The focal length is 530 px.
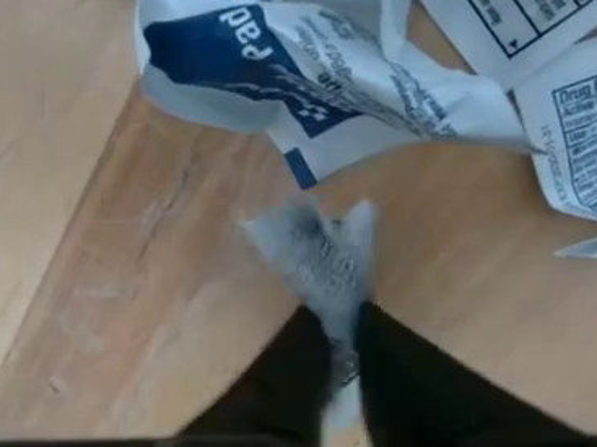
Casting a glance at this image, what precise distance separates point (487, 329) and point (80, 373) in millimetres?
80

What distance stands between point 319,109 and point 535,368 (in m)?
0.068

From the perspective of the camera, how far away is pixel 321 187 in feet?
0.292

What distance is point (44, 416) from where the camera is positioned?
0.107 m

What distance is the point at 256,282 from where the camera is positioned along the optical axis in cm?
9.6

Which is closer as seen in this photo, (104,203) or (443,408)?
(443,408)

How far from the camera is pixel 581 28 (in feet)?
0.252

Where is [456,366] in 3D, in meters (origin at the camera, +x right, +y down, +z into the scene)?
(0.023, 0.021, 0.076)

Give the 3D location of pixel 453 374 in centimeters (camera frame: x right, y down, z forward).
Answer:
(2.1, 2.1, 7.2)

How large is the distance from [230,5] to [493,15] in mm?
38

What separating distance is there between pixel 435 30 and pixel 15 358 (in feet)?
0.317

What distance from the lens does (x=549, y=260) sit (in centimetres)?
9.6

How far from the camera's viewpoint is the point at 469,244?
0.308 feet

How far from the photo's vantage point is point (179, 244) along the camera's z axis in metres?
0.092

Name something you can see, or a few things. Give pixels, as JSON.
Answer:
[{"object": "small pale crumpled packet", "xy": [311, 246]}]

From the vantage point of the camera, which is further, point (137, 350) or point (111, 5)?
point (137, 350)

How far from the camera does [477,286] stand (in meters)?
0.097
